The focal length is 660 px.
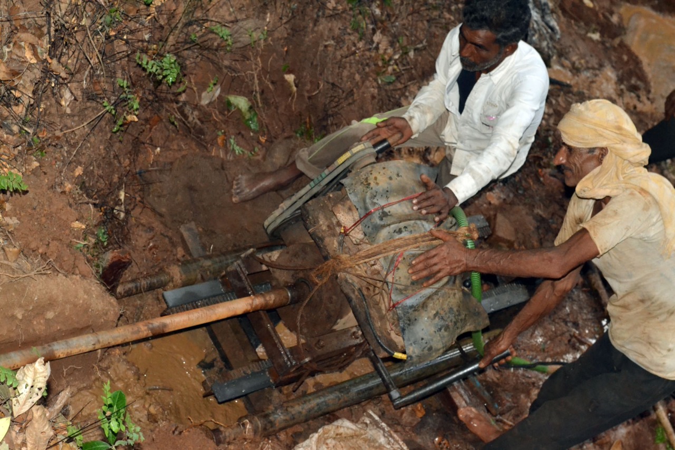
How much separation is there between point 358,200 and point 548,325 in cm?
305

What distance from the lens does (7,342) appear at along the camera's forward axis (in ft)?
11.6

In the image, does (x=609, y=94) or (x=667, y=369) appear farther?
(x=609, y=94)

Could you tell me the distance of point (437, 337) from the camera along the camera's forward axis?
3811 millimetres

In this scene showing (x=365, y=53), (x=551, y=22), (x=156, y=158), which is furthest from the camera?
(x=551, y=22)

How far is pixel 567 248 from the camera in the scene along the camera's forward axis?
3.66m

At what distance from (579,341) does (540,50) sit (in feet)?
11.5

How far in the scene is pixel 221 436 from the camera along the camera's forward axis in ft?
12.4

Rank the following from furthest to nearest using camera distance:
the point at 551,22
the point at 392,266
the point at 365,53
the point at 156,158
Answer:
the point at 551,22 → the point at 365,53 → the point at 156,158 → the point at 392,266

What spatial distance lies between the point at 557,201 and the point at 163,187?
418 cm

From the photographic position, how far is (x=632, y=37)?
9.03 metres

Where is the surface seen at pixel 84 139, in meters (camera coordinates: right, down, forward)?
(-1.67, -0.57, 4.34)

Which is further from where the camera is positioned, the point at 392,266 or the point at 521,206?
the point at 521,206

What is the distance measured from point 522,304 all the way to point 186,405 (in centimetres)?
278

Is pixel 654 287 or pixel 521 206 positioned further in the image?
pixel 521 206

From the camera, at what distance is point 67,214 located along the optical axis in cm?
413

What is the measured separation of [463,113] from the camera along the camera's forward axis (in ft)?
15.8

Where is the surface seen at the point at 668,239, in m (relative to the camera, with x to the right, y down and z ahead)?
(1.88, 0.08, 3.73)

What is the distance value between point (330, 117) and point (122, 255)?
99.8 inches

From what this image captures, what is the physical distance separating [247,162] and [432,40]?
2.67m

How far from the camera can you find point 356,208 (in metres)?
3.87

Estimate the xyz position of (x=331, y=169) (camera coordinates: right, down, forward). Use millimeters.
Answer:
(-35, -348, 4133)

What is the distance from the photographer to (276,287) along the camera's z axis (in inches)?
162
